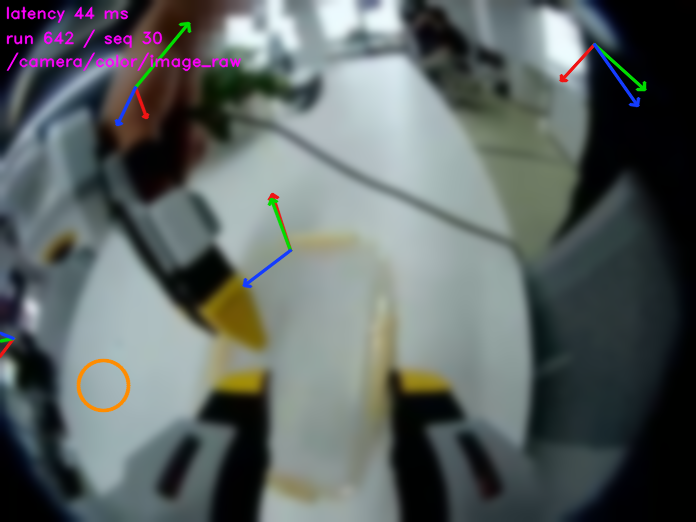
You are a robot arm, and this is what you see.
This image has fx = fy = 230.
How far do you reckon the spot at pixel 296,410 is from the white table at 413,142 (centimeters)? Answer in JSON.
{"result_cm": 41.2}

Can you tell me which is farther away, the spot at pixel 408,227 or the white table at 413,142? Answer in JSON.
{"result": "white table at 413,142"}

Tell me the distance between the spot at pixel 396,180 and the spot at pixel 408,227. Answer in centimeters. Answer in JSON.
{"result_cm": 8.8}

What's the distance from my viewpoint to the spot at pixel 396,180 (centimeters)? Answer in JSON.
{"result_cm": 29.7}

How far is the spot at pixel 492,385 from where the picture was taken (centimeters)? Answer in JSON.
{"result_cm": 14.4}

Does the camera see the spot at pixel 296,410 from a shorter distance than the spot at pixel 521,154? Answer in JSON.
{"result": true}

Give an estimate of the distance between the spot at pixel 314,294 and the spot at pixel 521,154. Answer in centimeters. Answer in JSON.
{"result_cm": 222.9}

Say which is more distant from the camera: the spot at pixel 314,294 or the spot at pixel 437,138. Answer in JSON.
{"result": "spot at pixel 437,138"}

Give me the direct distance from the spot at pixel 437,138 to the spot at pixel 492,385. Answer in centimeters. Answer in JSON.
{"result_cm": 37.6}

